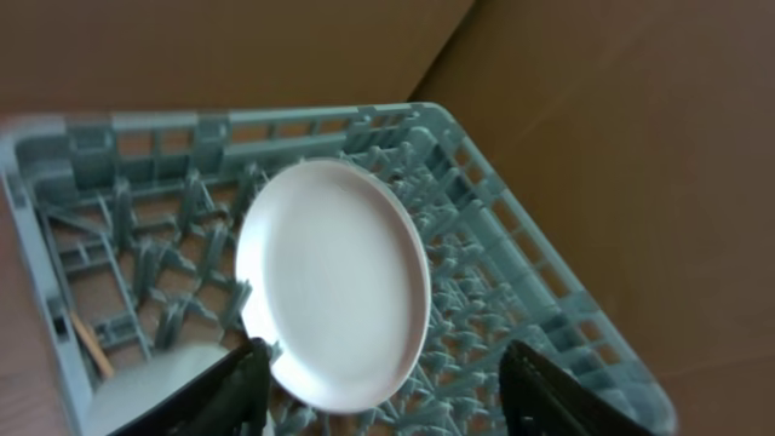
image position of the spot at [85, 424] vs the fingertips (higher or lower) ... Lower.
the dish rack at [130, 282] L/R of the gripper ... Left.
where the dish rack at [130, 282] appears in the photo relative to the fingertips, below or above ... Above.
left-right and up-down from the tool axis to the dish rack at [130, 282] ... Left: 0.222 m, then down: 0.122 m.
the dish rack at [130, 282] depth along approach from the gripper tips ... 0.211 m.
